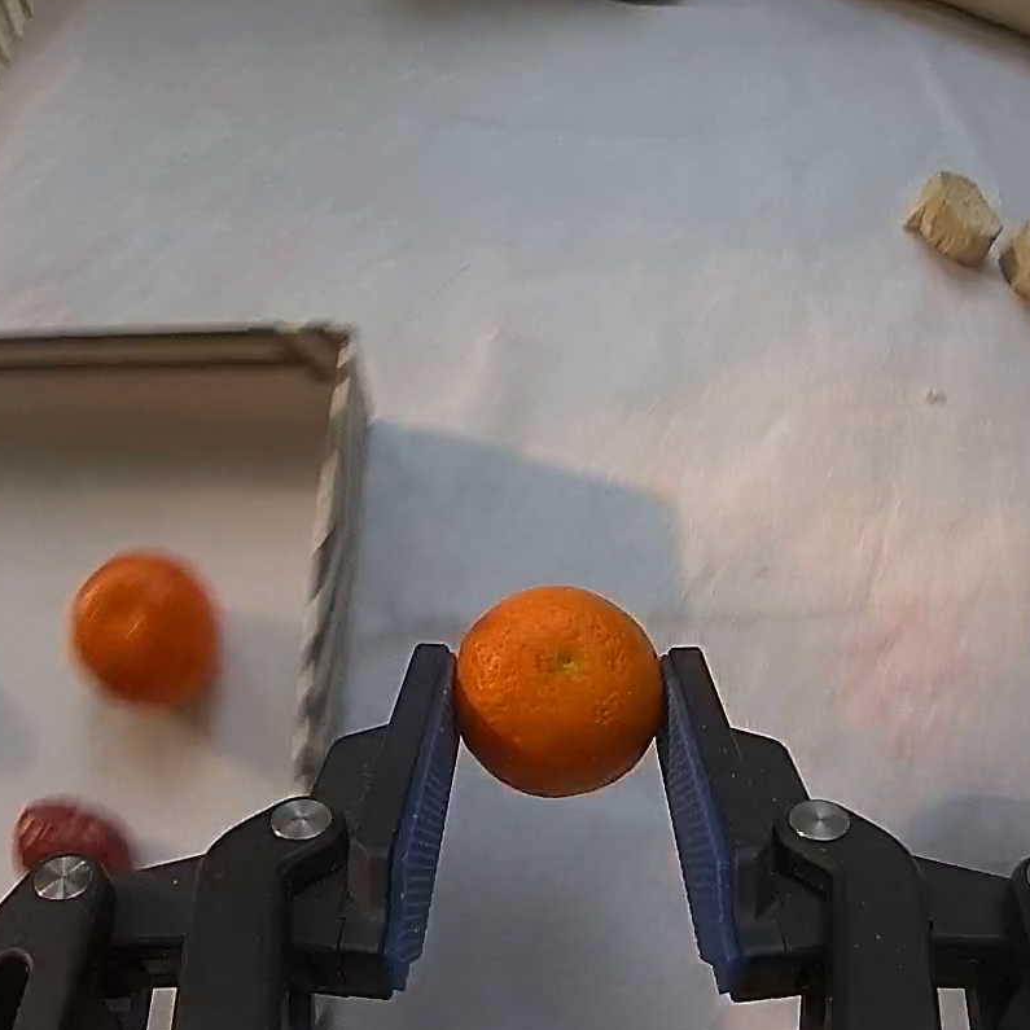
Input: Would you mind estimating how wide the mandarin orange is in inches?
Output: 1.2
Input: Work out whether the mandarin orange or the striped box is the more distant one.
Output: striped box
